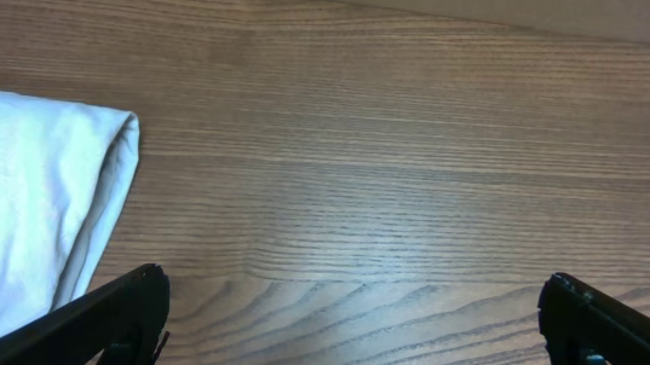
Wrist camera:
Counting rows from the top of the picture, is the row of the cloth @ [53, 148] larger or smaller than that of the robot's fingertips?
smaller

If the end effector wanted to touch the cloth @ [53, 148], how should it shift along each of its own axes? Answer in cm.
18.1 cm left / 2.9 cm down / 13.7 cm forward

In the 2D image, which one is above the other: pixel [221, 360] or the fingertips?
the fingertips

